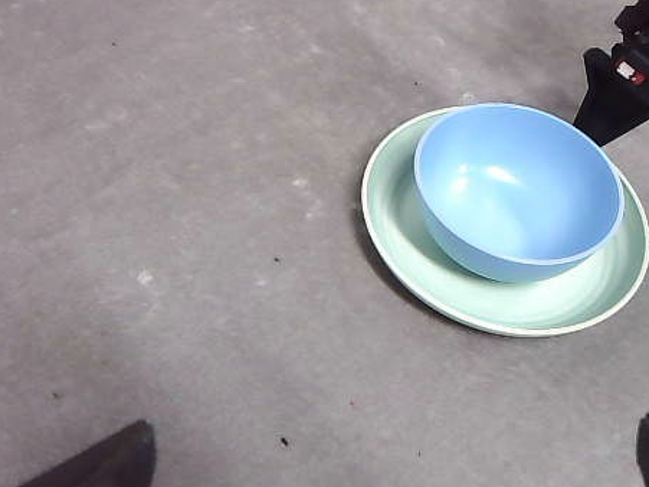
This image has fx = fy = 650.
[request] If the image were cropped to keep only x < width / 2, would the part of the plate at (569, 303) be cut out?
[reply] yes
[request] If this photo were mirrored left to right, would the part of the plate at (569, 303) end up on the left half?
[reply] yes
